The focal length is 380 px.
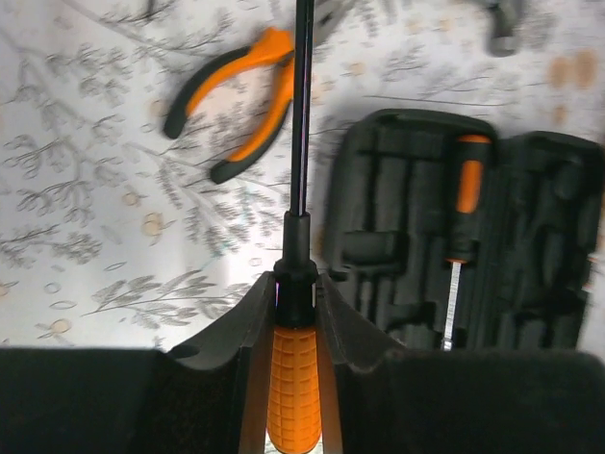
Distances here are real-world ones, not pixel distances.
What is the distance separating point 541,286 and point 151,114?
376mm

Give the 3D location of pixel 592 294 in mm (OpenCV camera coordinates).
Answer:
(342, 80, 434)

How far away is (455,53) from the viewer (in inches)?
11.55

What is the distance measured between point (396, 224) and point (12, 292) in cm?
23.6

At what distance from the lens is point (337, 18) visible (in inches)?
9.70

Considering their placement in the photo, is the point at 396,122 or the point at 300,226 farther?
the point at 396,122

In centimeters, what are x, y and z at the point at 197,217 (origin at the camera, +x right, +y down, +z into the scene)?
(-6.4, -0.6, 23.0)

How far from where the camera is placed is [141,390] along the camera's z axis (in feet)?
0.104

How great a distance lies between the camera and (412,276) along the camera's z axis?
27.6 centimetres

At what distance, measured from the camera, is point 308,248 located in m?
0.135

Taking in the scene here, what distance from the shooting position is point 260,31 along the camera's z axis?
229mm

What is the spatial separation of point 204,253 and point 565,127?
0.364 metres

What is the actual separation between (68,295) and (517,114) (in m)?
0.375

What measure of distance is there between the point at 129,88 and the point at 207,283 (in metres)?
0.122

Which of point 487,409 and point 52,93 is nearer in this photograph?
point 487,409

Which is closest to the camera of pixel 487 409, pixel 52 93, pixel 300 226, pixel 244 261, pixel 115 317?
pixel 487 409

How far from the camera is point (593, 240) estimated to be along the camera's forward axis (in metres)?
0.359

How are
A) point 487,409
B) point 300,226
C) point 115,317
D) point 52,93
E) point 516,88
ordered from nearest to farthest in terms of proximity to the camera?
point 487,409, point 300,226, point 52,93, point 115,317, point 516,88

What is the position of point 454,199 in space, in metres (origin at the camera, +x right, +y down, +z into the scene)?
(0.115, -0.021, 0.283)

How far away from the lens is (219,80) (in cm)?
20.8

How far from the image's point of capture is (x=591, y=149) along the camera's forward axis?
1.112ft

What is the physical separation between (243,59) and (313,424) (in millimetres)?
189

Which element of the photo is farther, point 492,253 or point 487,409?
point 492,253
